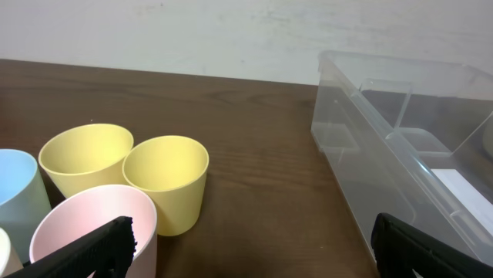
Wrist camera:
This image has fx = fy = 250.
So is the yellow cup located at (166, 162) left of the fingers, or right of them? My answer: left.
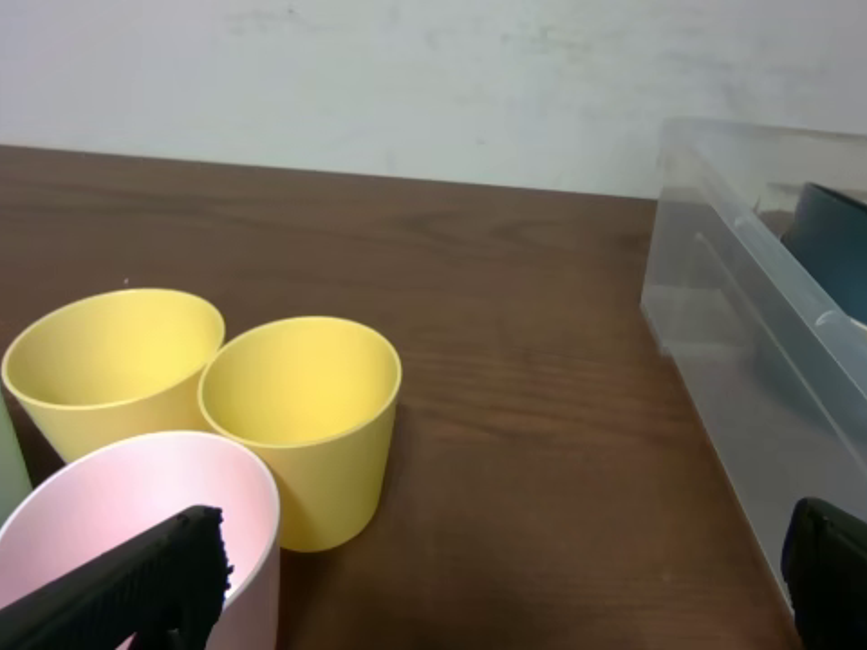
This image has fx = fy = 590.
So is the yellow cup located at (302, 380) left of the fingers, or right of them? My answer: left.
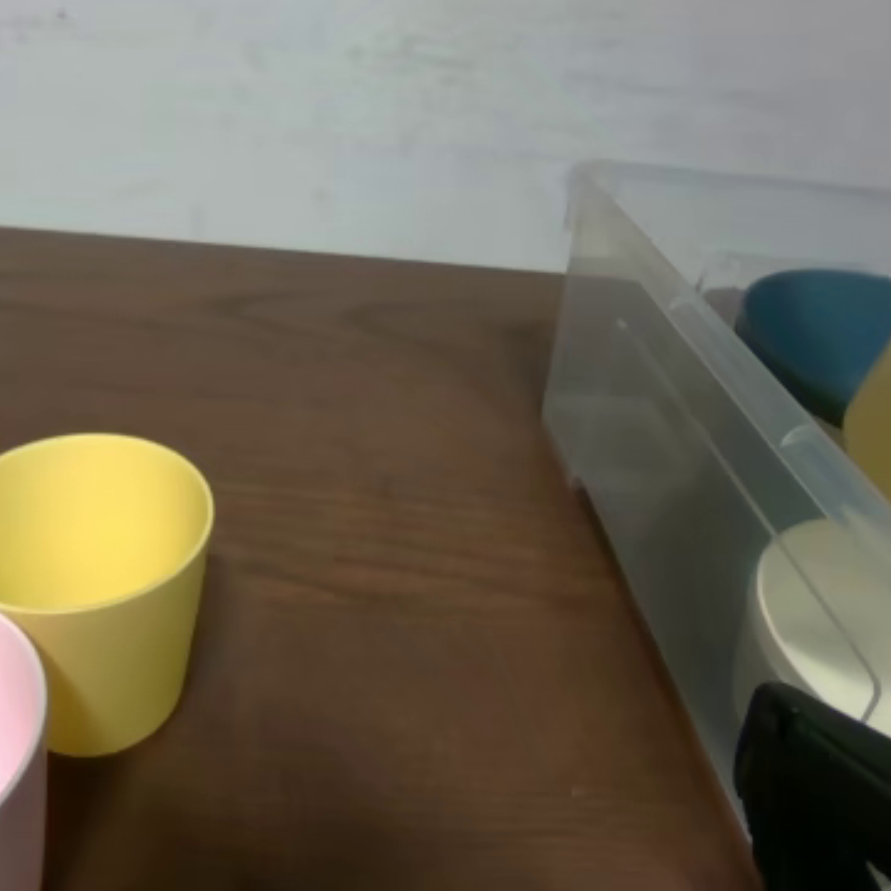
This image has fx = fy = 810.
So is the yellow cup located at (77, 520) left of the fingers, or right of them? My answer: left.
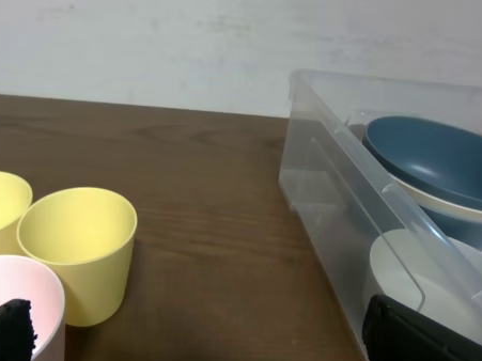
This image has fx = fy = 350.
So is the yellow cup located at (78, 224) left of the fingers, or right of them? My answer: left.
